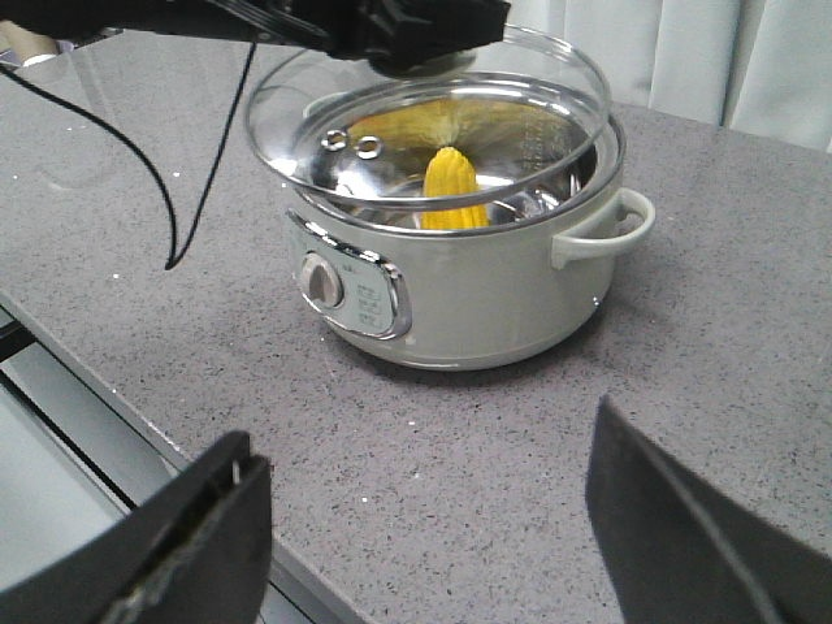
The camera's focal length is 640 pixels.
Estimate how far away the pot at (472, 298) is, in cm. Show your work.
Real size ≈ 23.5 cm
Edge pixels: (290, 243), (623, 140)
Size in pixels = sqrt((623 - 290)^2 + (243 - 140)^2) = 349 px
Distance from the camera = focal length * real size / size in pixels = 640 * 23.5 / 349 = 43.1 cm
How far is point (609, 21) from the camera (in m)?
0.726
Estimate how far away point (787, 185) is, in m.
0.620
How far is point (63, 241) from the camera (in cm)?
63.8
